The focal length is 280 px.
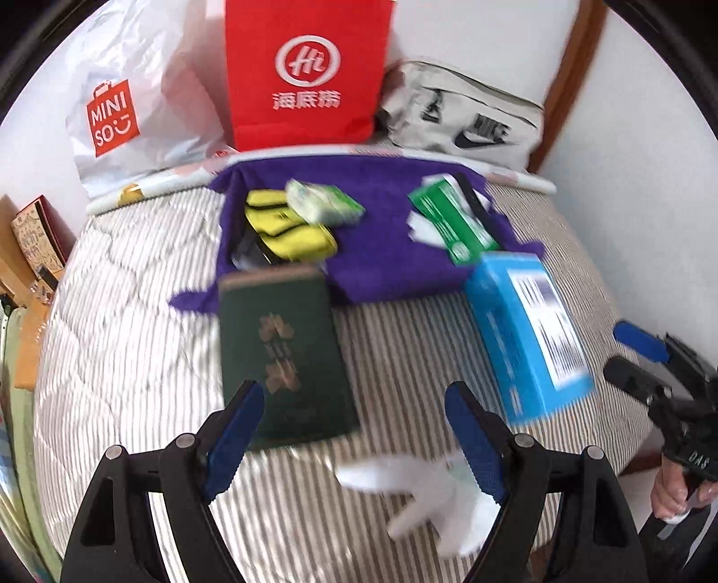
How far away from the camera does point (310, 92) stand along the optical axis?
0.301 meters

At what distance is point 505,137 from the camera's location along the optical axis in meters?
0.374

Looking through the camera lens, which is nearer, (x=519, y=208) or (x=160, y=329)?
(x=160, y=329)

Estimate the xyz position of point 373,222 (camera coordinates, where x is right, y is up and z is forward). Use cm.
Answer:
(2.2, 10.4, 30.9)

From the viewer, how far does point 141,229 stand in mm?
272

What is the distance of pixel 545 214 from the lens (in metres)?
0.421

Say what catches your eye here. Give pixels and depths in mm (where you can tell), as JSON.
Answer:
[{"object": "white Miniso bag", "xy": [121, 112]}, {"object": "red paper bag", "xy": [305, 72]}, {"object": "yellow pouch", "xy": [287, 229], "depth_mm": 241}, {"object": "green box", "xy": [453, 220], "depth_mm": 294}, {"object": "purple towel", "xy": [386, 251], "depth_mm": 285}, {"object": "blue box", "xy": [530, 332], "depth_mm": 199}]

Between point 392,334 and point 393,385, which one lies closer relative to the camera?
point 393,385

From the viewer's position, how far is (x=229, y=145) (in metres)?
0.358

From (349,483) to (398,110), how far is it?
1.656 ft

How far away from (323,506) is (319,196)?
27.0cm

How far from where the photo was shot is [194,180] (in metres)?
0.298

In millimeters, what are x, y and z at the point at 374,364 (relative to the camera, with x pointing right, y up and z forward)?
(16, -45, 231)

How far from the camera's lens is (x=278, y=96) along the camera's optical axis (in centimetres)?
29.6

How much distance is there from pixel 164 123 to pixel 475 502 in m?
0.536

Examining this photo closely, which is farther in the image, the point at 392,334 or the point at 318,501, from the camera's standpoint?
the point at 392,334

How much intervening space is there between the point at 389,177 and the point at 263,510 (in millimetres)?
403

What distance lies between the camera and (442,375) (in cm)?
23.5
